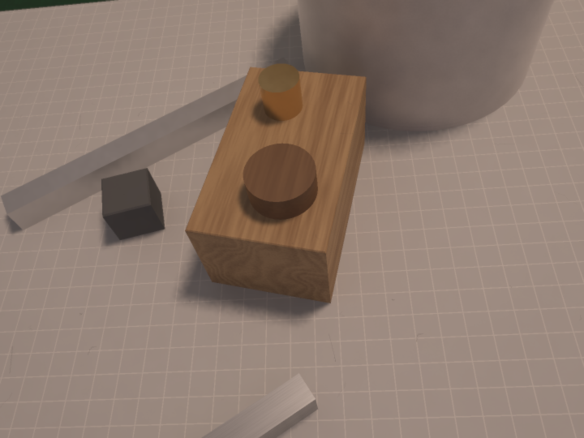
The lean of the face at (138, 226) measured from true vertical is 0°.
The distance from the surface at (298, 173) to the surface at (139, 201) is 0.097 meters.
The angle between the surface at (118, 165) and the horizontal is 90°.
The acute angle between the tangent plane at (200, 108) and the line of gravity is 90°.
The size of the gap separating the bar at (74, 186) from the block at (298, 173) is 0.018 meters.
